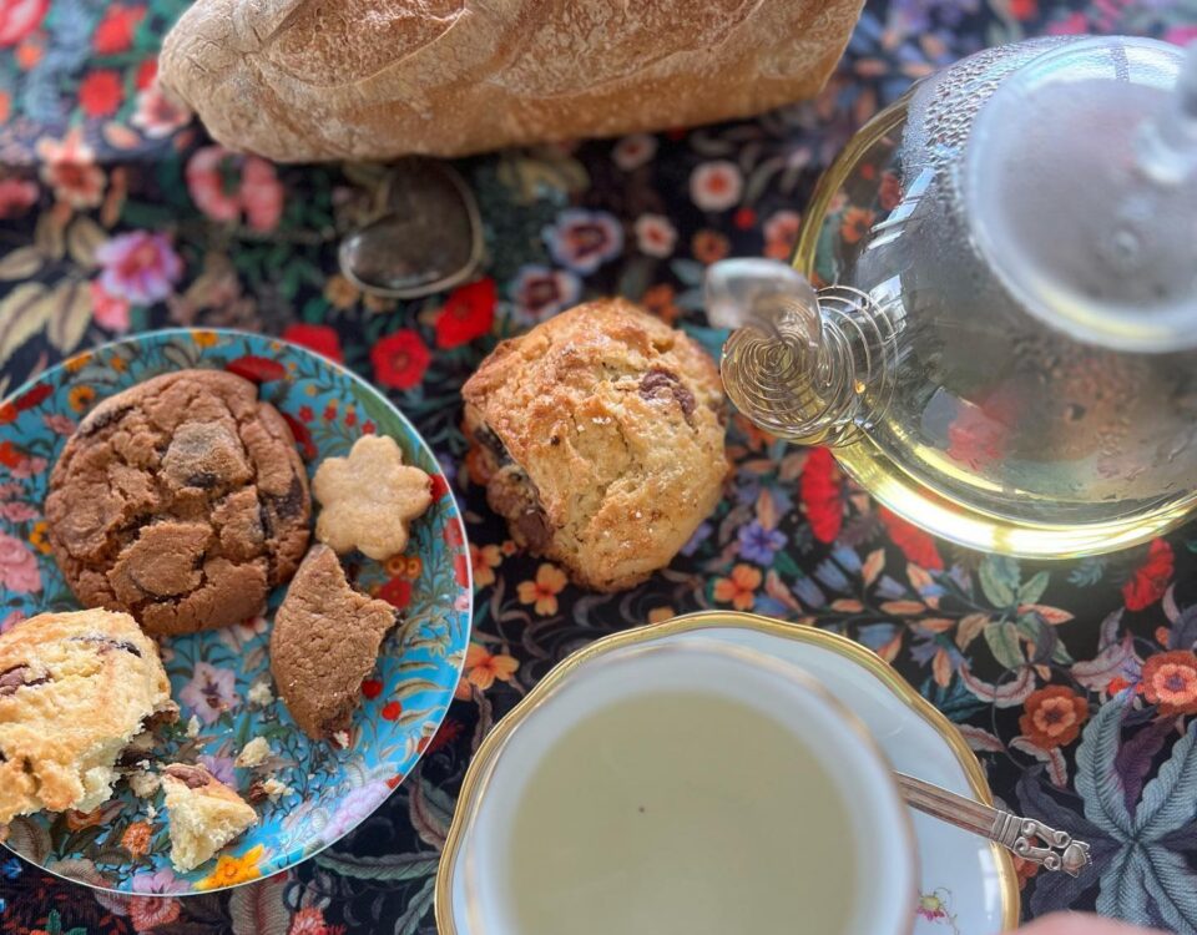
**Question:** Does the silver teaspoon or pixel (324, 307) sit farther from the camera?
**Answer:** pixel (324, 307)

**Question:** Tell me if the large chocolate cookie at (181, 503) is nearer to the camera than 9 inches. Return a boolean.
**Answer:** false

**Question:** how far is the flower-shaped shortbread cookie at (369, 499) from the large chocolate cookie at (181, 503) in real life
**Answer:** 2.1 inches

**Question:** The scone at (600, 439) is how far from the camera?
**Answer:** 17.6 inches

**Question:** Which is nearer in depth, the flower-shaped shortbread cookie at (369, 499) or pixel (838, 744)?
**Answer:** pixel (838, 744)

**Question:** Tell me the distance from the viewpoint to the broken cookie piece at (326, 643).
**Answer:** 17.7 inches

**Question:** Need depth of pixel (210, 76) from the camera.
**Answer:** 17.5 inches

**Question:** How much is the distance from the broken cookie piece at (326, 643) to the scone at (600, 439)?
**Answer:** 3.7 inches

